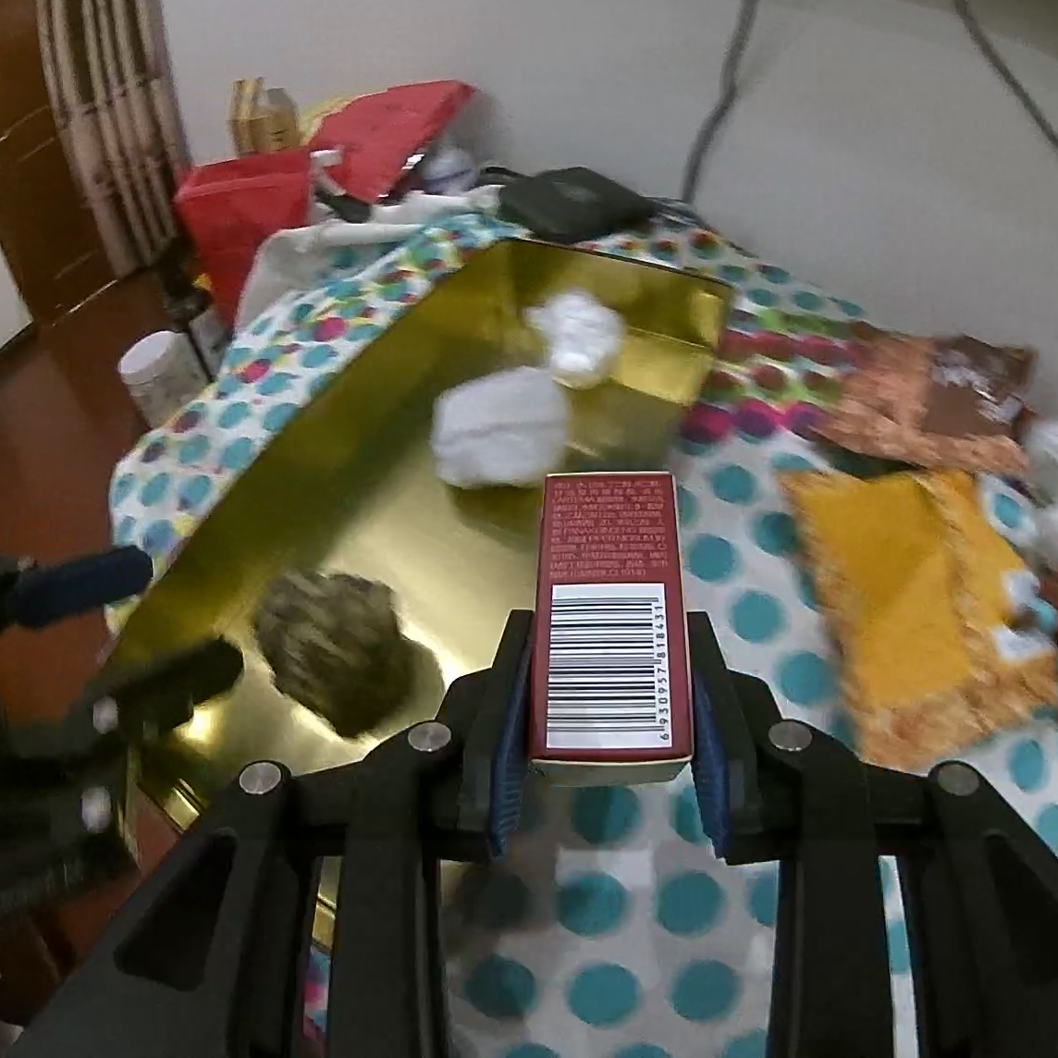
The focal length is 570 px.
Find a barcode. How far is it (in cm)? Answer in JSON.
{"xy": [607, 630], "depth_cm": 10.2}
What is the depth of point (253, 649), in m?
0.20
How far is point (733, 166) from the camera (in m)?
0.40
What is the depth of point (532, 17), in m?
0.41
